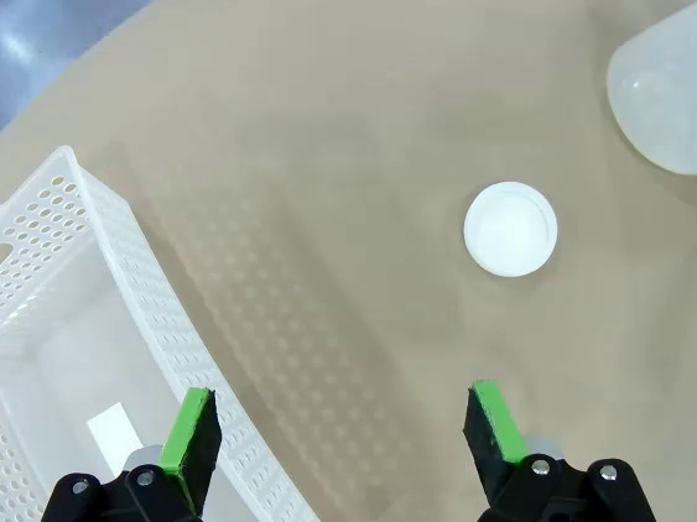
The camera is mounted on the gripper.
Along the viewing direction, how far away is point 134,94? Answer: 0.29 m
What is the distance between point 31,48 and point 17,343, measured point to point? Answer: 1.84 m
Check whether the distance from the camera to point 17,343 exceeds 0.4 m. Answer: No
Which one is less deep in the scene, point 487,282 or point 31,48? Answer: Point 487,282
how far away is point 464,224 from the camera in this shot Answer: 0.25 m
